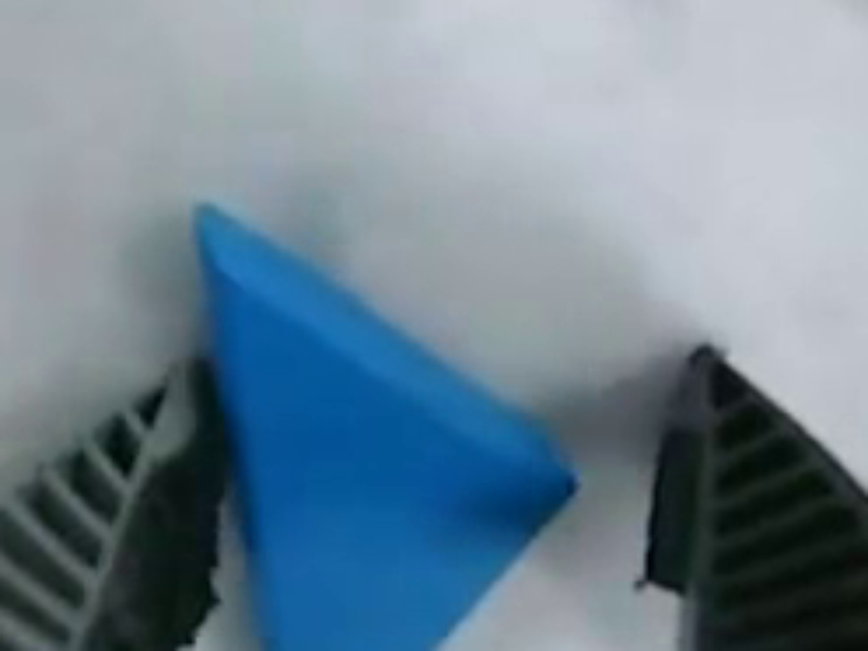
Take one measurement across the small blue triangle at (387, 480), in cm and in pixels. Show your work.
Real size ≈ 2.7 cm
Opposite edges: (238, 506), (559, 452)
Size in the image = √((559 - 238)² + (506 - 452)²) = 326 px
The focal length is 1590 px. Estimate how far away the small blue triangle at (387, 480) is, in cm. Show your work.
Distance = focal length · real size / size in the image = 1590 · 2.7 / 326 = 13.2 cm
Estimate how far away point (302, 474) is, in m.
0.12
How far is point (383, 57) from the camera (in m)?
0.13
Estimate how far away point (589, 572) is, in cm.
14.3
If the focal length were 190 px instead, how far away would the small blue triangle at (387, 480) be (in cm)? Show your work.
Distance = focal length · real size / size in the image = 190 · 2.7 / 326 = 1.6 cm
